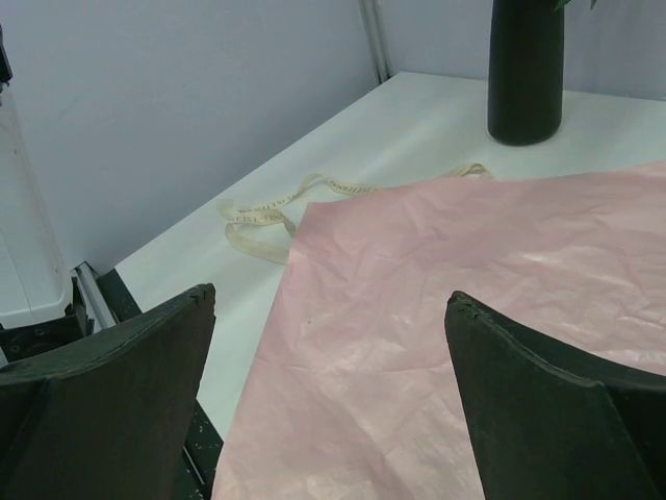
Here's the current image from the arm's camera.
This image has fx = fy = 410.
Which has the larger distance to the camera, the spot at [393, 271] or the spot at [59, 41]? the spot at [59, 41]
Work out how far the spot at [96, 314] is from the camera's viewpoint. roughly 582 mm
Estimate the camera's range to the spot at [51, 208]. roughly 634 mm
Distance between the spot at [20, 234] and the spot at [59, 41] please roughly 385 mm
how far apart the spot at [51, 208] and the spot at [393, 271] roughly 549 mm
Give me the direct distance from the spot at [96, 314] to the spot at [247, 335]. roughly 266 mm
